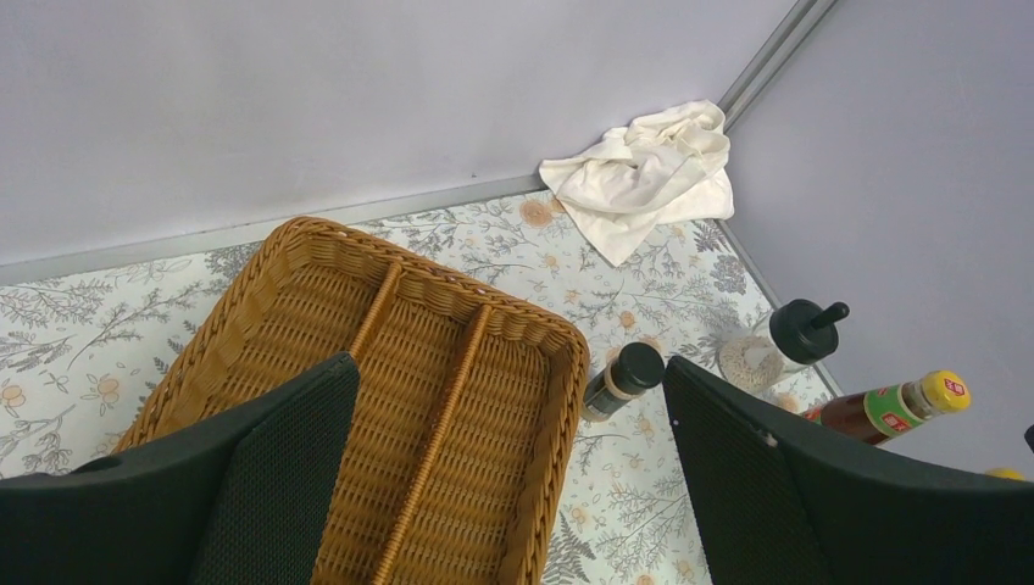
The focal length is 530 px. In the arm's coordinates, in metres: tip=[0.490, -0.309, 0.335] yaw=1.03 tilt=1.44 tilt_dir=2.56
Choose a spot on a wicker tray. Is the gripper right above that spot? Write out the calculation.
Wicker tray: pixel (443, 395)
Going straight down, the gripper lands at: (393, 521)
Offset right in the image ≈ 0.030 m
Offset up in the image ≈ 0.107 m
Image right, in the arm's axes = (cos(yaw), sin(yaw)) = (cos(1.03), sin(1.03)) = (0.515, 0.857)
Image up, in the arm's axes = (-sin(yaw), cos(yaw)) = (-0.857, 0.515)
Move = offset right * image right + offset up * image up = 0.030 * (0.515, 0.857) + 0.107 * (-0.857, 0.515) = (-0.076, 0.081) m
New position = tip + move = (0.490, -0.309) + (-0.076, 0.081) = (0.414, -0.228) m
Length of the move = sqrt((-0.076)^2 + 0.081^2) = 0.111 m
Lined up (within 0.02 m)? 0.111 >= 0.02, so no
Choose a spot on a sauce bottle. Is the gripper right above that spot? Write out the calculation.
Sauce bottle: pixel (880, 413)
Going straight down, the gripper lands at: (393, 521)
Offset right in the image ≈ 0.385 m
Offset up in the image ≈ 0.090 m
Image right, in the arm's axes = (cos(yaw), sin(yaw)) = (cos(1.03), sin(1.03)) = (0.515, 0.857)
Image up, in the arm's axes = (-sin(yaw), cos(yaw)) = (-0.857, 0.515)
Move = offset right * image right + offset up * image up = 0.385 * (0.515, 0.857) + 0.090 * (-0.857, 0.515) = (0.121, 0.376) m
New position = tip + move = (0.490, -0.309) + (0.121, 0.376) = (0.611, 0.067) m
Length of the move = sqrt(0.121^2 + 0.376^2) = 0.395 m
Lined up (within 0.02 m)? 0.395 >= 0.02, so no
